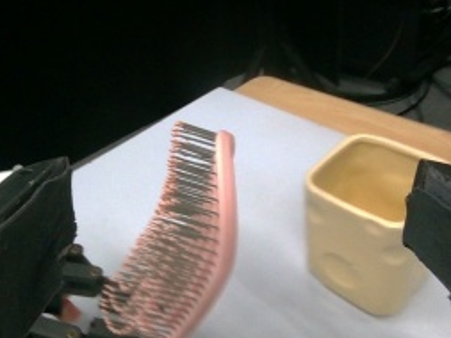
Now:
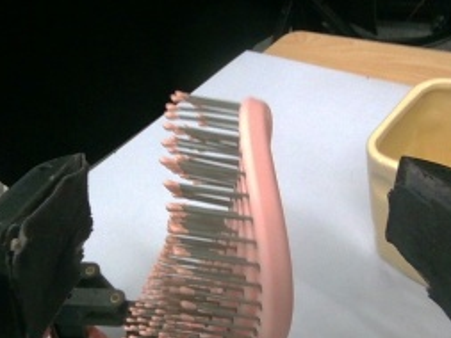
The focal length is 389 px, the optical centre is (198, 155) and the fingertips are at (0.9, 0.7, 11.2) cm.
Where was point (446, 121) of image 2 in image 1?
[368, 168]
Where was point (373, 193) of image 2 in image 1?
[308, 217]
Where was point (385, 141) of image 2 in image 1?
[320, 177]
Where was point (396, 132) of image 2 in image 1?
[329, 171]
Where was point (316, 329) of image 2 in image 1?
[250, 324]
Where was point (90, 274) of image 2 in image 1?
[74, 253]
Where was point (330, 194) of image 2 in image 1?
[276, 217]
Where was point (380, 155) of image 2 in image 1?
[315, 187]
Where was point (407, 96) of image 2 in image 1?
[339, 144]
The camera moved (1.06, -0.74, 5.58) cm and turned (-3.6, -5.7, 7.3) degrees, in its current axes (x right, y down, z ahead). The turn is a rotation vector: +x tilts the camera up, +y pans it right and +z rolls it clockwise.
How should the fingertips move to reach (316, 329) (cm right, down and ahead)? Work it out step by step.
In image 1: (250, 324)
Lens distortion: small
Without the rotation = (250, 324) rotated by (3.6, 5.7, -7.3) degrees = (308, 289)
Parallax in y = 289 − 329 = -40 px
Pixels from centre = 289 − 155 = 134 px
Depth = (focal length × move down − pixels from centre × move ahead) / parallax = (389 × (-0.74) − 134 × 5.58) / (-40) = (-287.86 − 747.72) / (-40) = -1035.58 / (-40) = 25.9 cm
Right of the camera ≈ 7.9 cm
Down from the camera ≈ 11.8 cm
Offset = (right, down, depth) − fingertips = (7.9, 11.8, 25.9) − (0.9, 0.7, 11.2) = (7.0, 11.1, 14.7) cm
Between the fingers? no
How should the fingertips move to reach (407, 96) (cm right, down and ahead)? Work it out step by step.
In image 1: (339, 144)
Lens distortion: small
Without the rotation = (339, 144) rotated by (3.6, 5.7, -7.3) degrees = (381, 97)
Parallax in x = 381 − 407 = -26 px
Pixels from centre = 381 − 198 = 183 px
Depth = (focal length × move right − pixels from centre × move ahead) / parallax = (389 × 1.06 − 183 × 5.58) / (-26) = (412.34 − 1021.14) / (-26) = -608.8 / (-26) = 23.4 cm
Right of the camera = (x − centre x) × depth / focal length = (407 − 198) × 23.4 / 389 = 12.6 cm
Down from the camera = (y − centre y) × depth / focal length = (96 − 155) × 23.4 / 389 = -3.5 cm
Offset = (right, down, depth) − fingertips = (12.6, -3.5, 23.4) − (0.9, 0.7, 11.2) = (11.7, -4.2, 12.2) cm
Between the fingers? no
